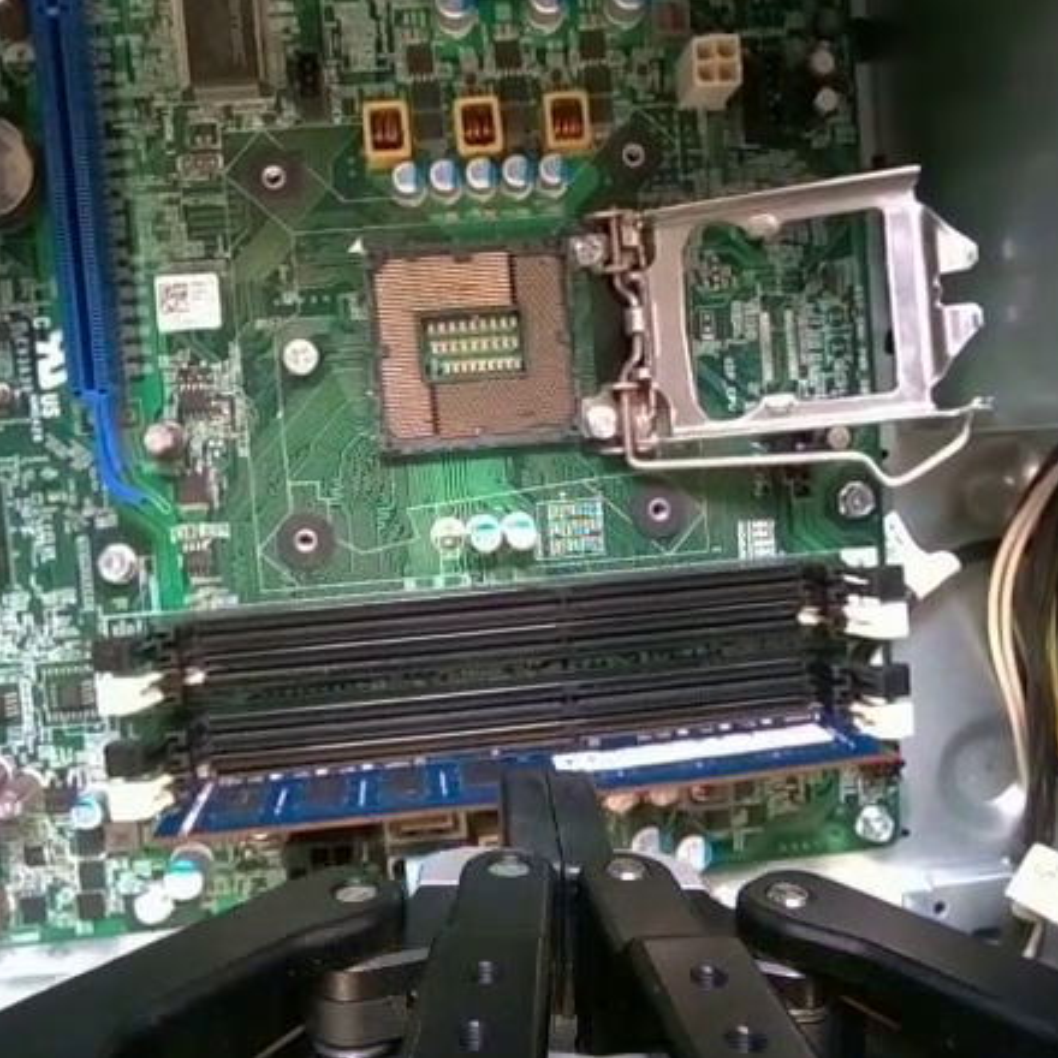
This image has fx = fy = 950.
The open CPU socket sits 19.7 cm from the camera.
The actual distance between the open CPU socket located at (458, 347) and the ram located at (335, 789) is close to 9.2 cm.
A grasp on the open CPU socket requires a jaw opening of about 3.9 cm.
